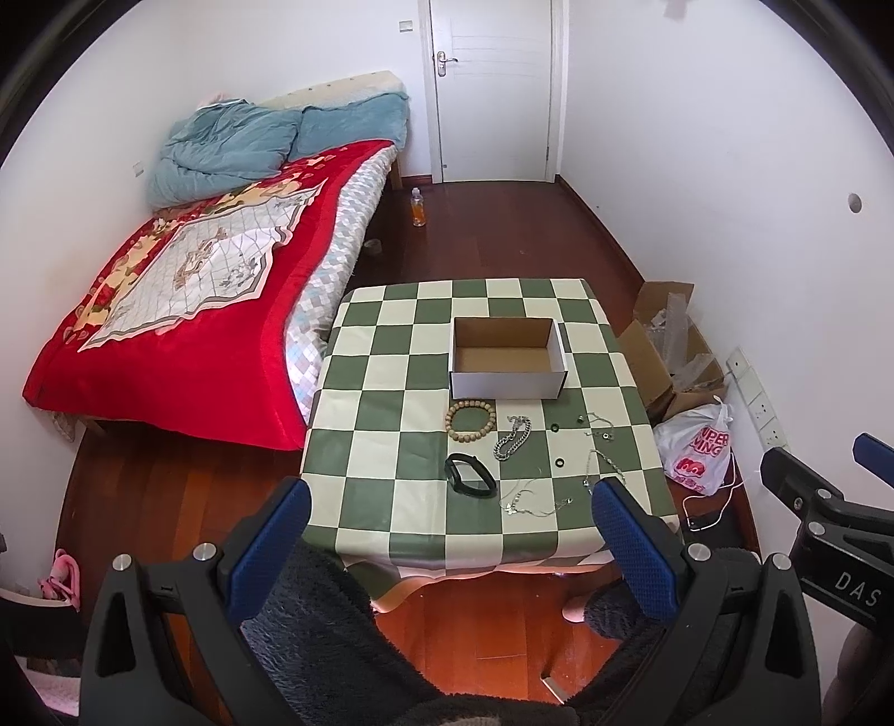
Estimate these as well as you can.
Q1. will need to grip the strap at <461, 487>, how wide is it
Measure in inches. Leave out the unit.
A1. 3.0

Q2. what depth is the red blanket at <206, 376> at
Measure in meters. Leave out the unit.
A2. 0.636

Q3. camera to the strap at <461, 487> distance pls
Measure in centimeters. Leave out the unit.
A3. 46.1

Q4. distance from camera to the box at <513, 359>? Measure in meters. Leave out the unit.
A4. 0.605

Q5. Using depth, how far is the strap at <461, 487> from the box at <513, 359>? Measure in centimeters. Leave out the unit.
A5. 25.5

